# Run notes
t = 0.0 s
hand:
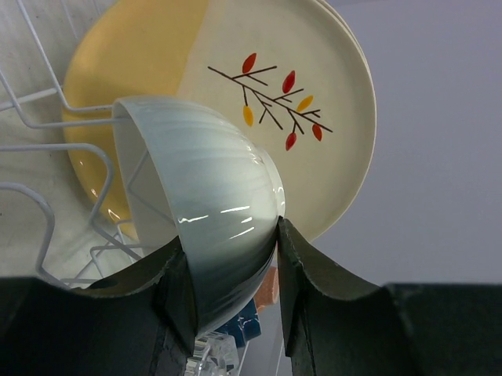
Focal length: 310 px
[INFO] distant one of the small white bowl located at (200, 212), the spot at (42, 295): the small white bowl located at (200, 212)
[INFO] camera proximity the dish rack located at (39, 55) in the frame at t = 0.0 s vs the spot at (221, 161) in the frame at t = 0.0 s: the spot at (221, 161) in the frame at t = 0.0 s
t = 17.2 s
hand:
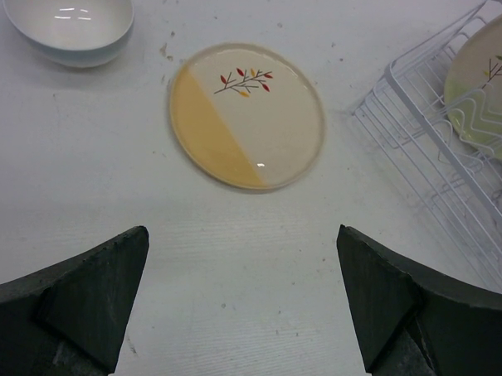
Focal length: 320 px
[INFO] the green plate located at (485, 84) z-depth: 0.470 meters
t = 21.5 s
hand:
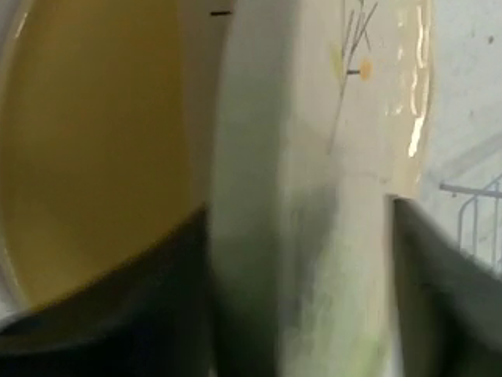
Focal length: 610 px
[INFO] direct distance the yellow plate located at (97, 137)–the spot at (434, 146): 0.207 meters
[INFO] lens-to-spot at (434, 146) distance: 0.328 meters
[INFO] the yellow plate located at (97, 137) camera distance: 0.181 meters
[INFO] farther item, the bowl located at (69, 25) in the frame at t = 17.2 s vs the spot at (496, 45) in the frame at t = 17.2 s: the spot at (496, 45) in the frame at t = 17.2 s
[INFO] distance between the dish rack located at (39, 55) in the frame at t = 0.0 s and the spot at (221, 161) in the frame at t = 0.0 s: 0.162 meters
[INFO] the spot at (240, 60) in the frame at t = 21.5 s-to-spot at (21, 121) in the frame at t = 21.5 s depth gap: 0.065 meters
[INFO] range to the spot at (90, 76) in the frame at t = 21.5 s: 0.174 meters
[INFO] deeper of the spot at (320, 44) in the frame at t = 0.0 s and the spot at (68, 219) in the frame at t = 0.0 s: the spot at (68, 219) in the frame at t = 0.0 s
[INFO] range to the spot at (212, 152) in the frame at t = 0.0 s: 0.116 meters
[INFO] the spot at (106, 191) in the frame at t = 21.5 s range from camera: 0.187 meters
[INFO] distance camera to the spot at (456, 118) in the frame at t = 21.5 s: 0.339 meters
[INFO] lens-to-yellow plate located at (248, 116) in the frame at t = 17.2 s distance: 0.416 meters
